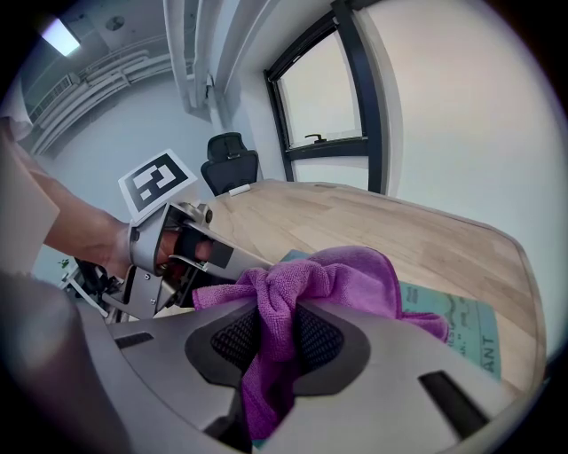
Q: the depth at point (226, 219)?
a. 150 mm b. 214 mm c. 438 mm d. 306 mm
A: c
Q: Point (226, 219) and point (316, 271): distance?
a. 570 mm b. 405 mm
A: b
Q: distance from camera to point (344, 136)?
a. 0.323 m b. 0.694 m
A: b
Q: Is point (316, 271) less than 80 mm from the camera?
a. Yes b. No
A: b
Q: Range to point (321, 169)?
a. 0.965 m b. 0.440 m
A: a
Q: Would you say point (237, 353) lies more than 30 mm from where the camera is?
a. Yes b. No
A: a
